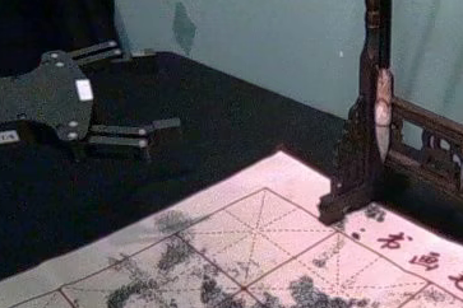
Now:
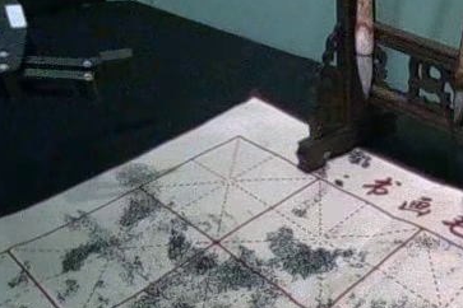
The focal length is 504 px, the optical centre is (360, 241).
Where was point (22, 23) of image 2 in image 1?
[89, 96]
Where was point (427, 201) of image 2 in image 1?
[436, 256]
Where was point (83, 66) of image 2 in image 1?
[138, 134]
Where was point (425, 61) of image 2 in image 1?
[436, 134]
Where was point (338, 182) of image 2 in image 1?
[355, 235]
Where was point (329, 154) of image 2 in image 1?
[348, 208]
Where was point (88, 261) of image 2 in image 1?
[130, 301]
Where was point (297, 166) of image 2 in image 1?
[318, 218]
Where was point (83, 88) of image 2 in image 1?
[137, 152]
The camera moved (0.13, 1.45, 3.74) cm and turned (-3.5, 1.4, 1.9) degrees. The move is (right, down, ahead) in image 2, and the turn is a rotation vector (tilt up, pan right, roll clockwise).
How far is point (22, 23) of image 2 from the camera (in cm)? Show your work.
In image 1: (89, 96)
Lens distortion: too large to triangulate
Estimated depth ≈ 28.8 cm
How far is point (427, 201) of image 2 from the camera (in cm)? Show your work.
In image 1: (436, 256)
Lens distortion: small
Corrected for the turn = (436, 256) rotated by (3.5, -1.4, -1.9) degrees = (423, 223)
Parallax in y = 223 - 201 = 22 px
Pixels from centre = 223 - 241 = -18 px
Depth = (focal length · move down - pixels from centre · move ahead) / parallax = (504 · 1.45 - (-18) · 3.74) / 22 = (730.8 - (-67.32)) / 22 = 798.12 / 22 = 36.3 cm
